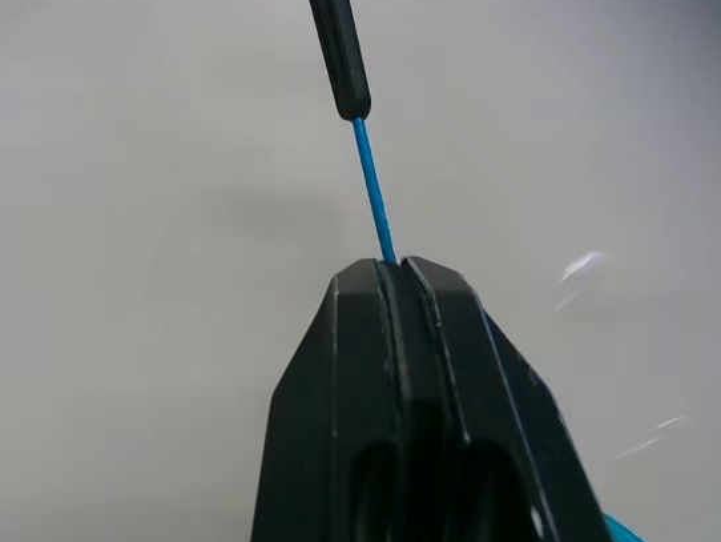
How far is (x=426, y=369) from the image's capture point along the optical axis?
0.210 ft

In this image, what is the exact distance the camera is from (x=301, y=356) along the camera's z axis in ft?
0.223

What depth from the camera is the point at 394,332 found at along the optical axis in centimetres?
6.8

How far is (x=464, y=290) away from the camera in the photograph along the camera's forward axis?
0.240 feet

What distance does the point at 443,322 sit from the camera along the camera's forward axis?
0.067 metres

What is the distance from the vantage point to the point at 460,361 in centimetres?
6.3
